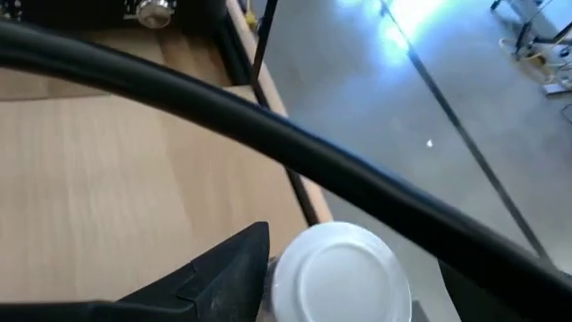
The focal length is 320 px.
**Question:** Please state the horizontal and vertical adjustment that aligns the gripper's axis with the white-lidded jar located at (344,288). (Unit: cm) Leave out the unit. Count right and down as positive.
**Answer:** (-0.5, +0.0)

